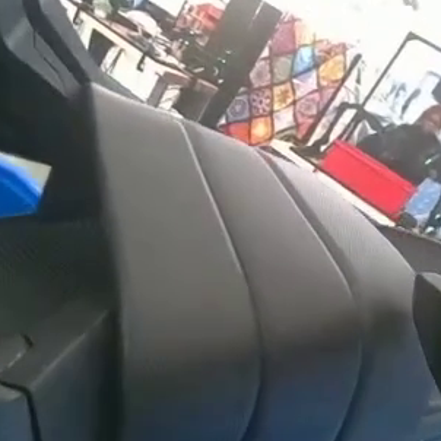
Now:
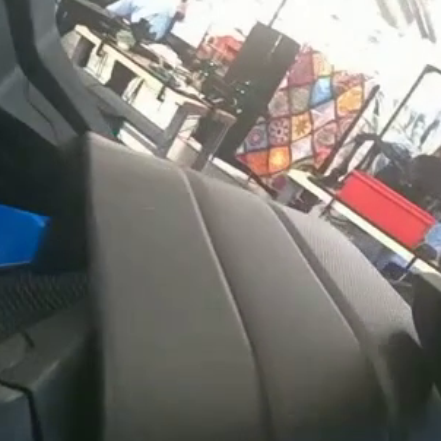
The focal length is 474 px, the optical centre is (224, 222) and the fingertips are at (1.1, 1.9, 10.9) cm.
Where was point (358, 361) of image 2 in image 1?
[350, 312]
